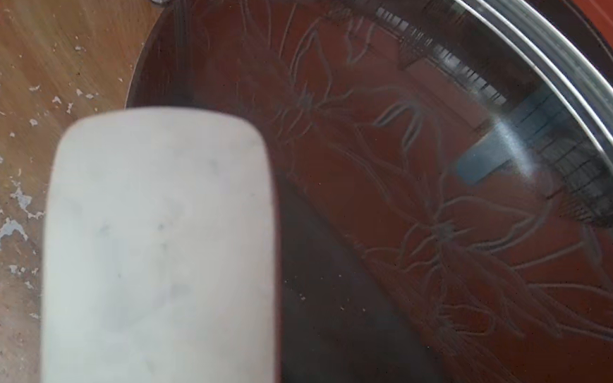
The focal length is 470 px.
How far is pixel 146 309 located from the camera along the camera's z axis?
0.240 feet

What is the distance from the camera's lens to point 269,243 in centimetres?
8.2

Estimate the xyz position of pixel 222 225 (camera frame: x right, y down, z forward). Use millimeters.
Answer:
(-15, 5, 81)

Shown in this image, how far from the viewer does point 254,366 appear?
7.6cm

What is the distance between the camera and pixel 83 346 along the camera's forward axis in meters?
0.068

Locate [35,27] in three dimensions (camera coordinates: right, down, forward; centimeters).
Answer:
(-19.7, -11.5, 31.2)

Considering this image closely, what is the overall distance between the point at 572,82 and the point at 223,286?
0.148 m

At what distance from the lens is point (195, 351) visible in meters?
0.074

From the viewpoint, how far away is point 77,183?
0.073 m

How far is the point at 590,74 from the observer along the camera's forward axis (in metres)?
0.182

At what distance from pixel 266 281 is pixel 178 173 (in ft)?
0.075

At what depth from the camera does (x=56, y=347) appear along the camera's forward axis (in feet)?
0.217

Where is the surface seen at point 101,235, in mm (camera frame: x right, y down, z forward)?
(-34, 7, 73)

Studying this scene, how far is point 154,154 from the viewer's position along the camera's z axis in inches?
3.13

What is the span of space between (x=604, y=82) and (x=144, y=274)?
0.528 ft
